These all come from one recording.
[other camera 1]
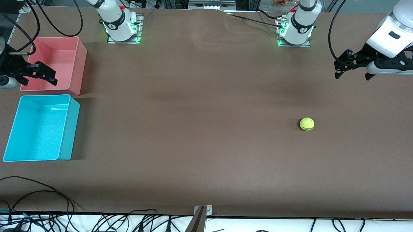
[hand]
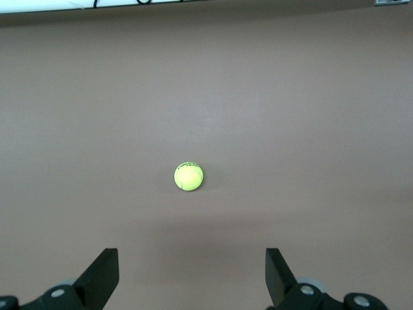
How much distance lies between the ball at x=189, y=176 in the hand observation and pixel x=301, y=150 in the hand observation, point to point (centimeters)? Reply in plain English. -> The 3D distance between the ball at x=189, y=176 in the hand observation and pixel x=301, y=150 in the hand observation comes to 27.7 centimeters.
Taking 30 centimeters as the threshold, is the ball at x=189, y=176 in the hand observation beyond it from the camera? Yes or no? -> Yes.
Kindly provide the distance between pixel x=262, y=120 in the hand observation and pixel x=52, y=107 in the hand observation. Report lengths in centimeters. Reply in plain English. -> The 3D distance between pixel x=262, y=120 in the hand observation and pixel x=52, y=107 in the hand observation comes to 52.5 centimeters.
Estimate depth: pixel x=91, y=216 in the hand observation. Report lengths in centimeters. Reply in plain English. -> Pixel x=91, y=216 in the hand observation has a depth from the camera of 62.3 centimeters.
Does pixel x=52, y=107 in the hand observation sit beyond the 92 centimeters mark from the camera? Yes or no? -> No.
